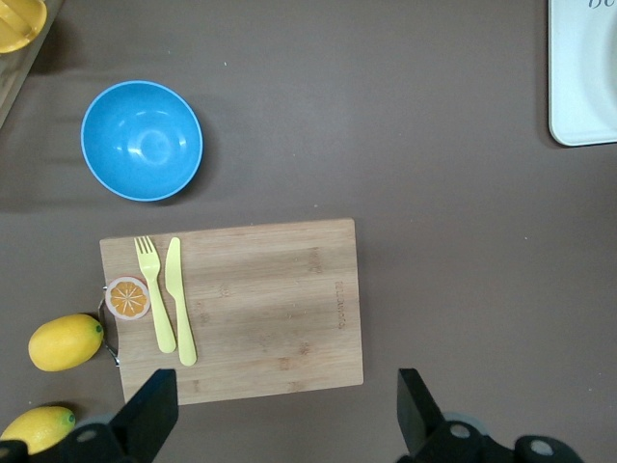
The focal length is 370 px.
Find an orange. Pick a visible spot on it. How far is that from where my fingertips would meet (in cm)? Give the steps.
Where the fingertips would meet: pixel (288, 377), depth ≈ 16.4 cm
Orange: pixel (127, 296), depth ≈ 47.9 cm
Forward = object depth − fingertip depth = 47.9 − 16.4 = 31.5 cm
Right of the fingertips ≈ -22.7 cm
Down from the fingertips ≈ 1.6 cm
Distance = √(forward² + right² + down²) = √(31.5² + (-22.7)² + 1.6²) = 38.9 cm
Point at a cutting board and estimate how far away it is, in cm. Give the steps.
Location: (273, 301)
Edge pixels: (117, 323), (358, 303)
Size in pixels = √((358 − 117)² + (323 − 303)²) = 242 px
True size ≈ 32.1 cm
Depth = focal length × true size ÷ size in pixels = 370 × 32.1 ÷ 242 = 49.1 cm
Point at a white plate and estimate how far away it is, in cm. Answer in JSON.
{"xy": [581, 24], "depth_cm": 49.8}
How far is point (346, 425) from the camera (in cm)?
55.0
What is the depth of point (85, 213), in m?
0.478
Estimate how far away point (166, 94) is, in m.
0.425
